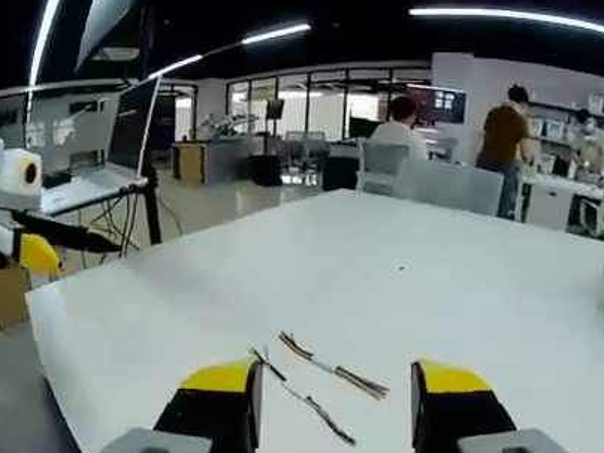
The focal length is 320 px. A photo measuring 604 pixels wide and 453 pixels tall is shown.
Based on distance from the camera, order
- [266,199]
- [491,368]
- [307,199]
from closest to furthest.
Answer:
1. [491,368]
2. [307,199]
3. [266,199]

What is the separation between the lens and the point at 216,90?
232.23 inches

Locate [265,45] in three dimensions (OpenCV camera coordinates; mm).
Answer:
(-792, -3580, 5525)

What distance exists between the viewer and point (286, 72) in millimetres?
5805

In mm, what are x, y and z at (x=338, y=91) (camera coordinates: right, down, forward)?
(676, -2615, 5721)

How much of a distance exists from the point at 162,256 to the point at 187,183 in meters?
4.876

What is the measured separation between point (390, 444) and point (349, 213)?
782 mm

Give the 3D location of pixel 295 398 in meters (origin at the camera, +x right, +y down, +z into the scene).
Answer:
(-0.010, 0.179, 0.296)

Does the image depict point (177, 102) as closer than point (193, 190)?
No

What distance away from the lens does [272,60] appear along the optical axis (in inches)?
224.68

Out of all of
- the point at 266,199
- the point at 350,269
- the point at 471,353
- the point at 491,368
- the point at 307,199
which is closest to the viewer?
the point at 491,368

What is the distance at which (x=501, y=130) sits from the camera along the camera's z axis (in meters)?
1.999

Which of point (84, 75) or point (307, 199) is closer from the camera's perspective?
point (307, 199)

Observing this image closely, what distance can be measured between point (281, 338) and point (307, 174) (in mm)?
5157

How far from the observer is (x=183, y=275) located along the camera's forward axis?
0.555 metres

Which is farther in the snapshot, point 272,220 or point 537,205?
point 537,205

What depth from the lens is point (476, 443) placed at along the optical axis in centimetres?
5.1

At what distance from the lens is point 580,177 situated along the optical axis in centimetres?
266.6

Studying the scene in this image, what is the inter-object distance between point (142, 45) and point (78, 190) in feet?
1.402

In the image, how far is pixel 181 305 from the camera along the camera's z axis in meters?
0.460

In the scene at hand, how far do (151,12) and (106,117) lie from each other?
577.5cm

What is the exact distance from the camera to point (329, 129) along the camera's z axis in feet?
19.551

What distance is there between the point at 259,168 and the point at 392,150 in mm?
3353
